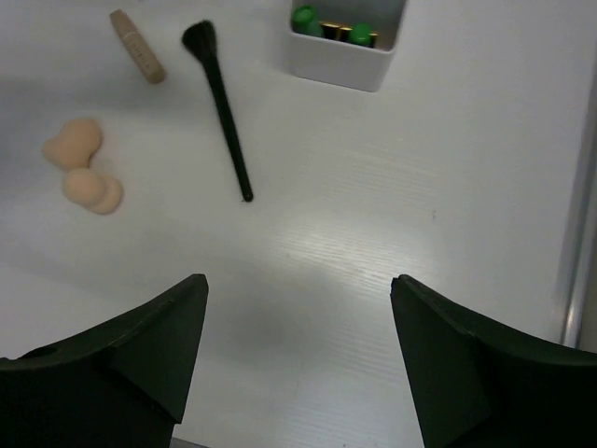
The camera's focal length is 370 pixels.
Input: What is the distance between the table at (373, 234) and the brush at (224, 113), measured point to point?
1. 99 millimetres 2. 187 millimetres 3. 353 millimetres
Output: 2
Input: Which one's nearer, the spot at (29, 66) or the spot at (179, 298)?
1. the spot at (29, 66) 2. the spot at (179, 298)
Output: 2
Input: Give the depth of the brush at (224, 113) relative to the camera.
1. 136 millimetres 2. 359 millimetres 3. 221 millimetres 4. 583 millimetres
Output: 2
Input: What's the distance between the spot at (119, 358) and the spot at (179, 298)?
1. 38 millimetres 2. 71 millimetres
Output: 1
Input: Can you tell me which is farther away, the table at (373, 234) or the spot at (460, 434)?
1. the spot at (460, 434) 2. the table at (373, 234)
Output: 2
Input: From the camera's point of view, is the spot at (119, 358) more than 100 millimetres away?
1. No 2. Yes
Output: 1
